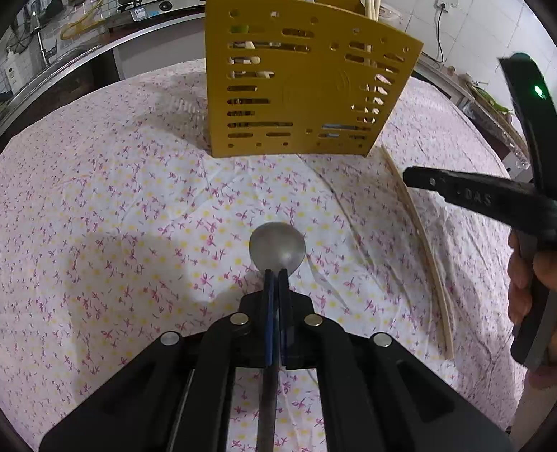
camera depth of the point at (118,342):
10 centimetres
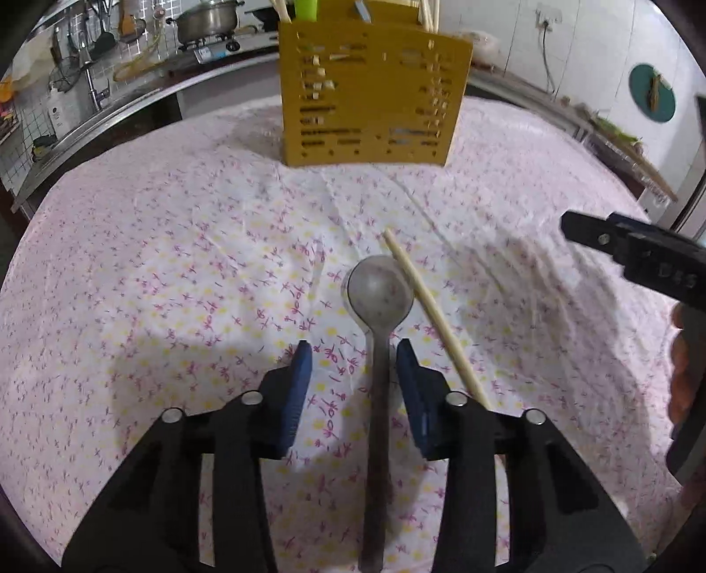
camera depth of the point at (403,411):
11 centimetres
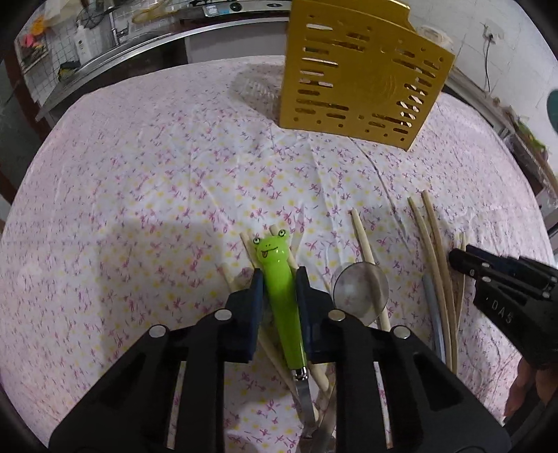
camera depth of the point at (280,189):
16 centimetres
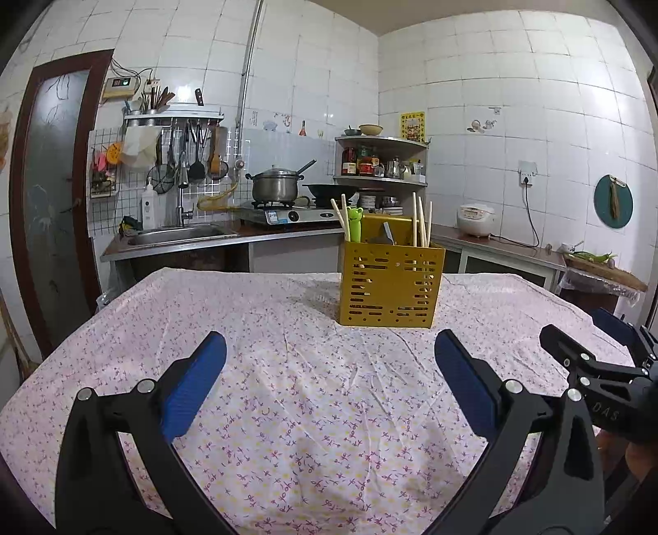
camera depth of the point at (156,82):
89 centimetres
